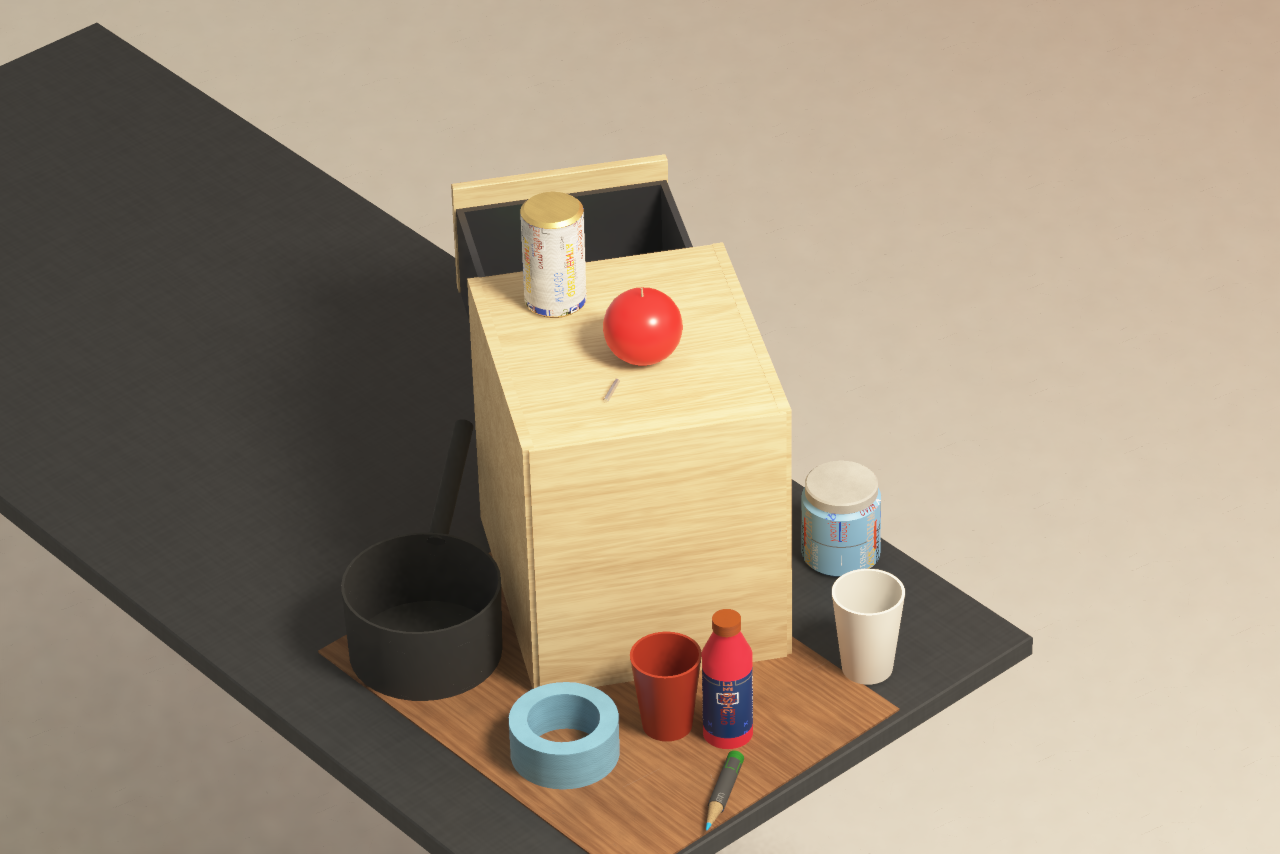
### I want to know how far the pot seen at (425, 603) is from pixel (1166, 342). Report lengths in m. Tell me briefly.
Around 2.01m, point to point.

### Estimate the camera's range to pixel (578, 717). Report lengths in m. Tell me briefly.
About 4.56m from the camera.

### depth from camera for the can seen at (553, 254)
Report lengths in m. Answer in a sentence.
It's about 4.55m away.

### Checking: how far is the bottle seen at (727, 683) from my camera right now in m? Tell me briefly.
Maybe 4.48m.

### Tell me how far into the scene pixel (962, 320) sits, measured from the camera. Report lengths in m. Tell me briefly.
Maybe 6.50m.

